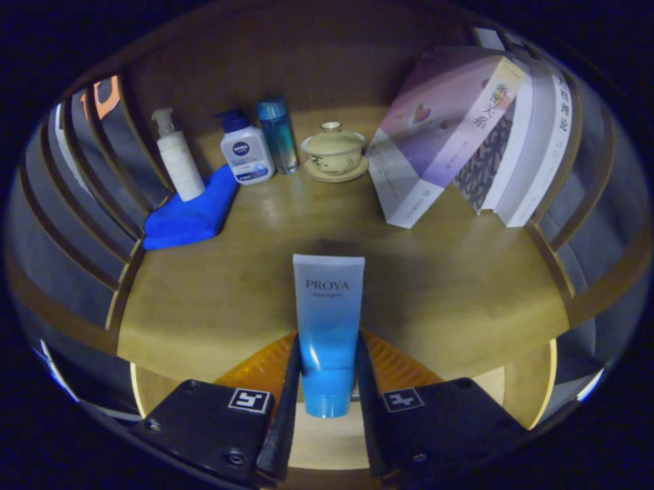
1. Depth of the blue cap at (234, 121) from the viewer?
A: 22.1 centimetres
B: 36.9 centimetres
A
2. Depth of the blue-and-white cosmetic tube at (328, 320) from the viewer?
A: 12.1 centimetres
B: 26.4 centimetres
A
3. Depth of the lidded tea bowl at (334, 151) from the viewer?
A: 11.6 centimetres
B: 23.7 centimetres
B
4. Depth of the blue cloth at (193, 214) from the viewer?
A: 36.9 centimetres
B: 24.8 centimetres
B
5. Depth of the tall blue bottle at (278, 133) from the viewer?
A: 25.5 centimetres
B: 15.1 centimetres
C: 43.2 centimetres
A
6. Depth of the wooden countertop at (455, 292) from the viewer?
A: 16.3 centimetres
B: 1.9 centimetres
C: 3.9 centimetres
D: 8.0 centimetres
A
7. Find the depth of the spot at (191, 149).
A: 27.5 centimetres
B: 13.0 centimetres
A
